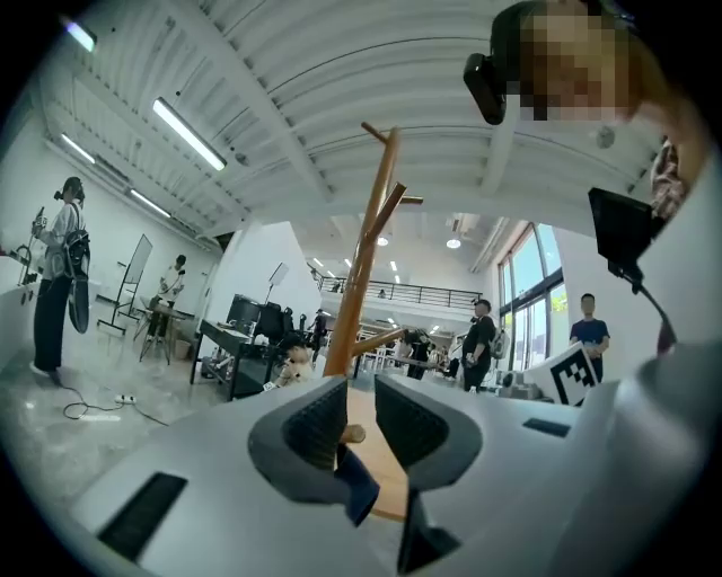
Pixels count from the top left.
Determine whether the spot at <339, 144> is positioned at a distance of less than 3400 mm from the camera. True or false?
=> true
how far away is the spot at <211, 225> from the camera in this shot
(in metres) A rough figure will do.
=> 3.44 m
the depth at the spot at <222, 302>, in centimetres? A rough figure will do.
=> 249 cm
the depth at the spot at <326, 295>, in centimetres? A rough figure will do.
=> 683 cm
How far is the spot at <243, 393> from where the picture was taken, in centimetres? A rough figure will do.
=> 134 cm
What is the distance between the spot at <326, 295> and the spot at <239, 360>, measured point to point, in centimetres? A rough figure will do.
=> 552 cm
